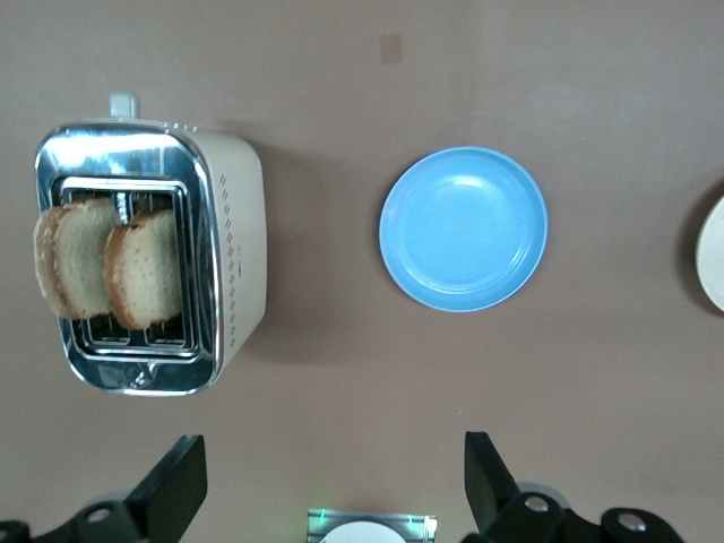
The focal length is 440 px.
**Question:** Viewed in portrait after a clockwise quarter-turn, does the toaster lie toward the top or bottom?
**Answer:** top

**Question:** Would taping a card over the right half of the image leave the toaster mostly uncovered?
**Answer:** yes

